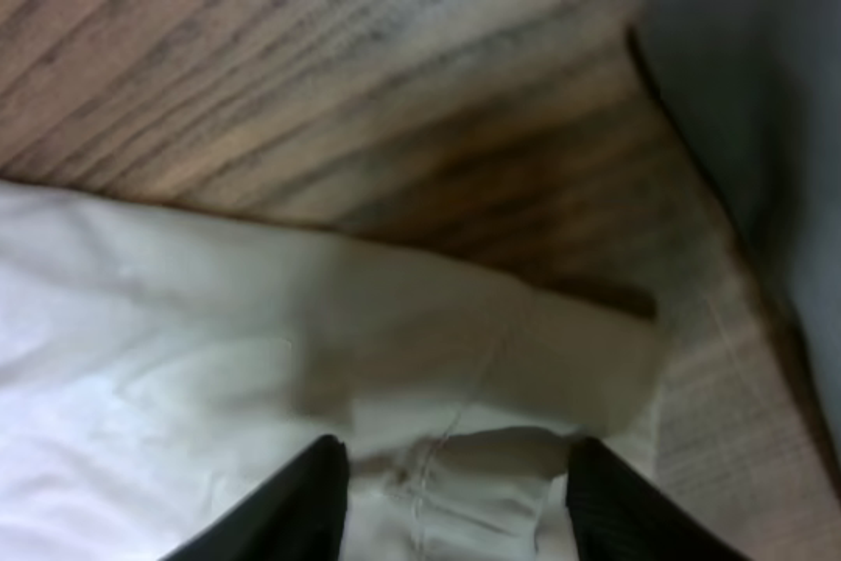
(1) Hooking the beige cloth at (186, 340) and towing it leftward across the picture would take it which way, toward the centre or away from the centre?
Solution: away from the centre
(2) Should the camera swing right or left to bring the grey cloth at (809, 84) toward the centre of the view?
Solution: right
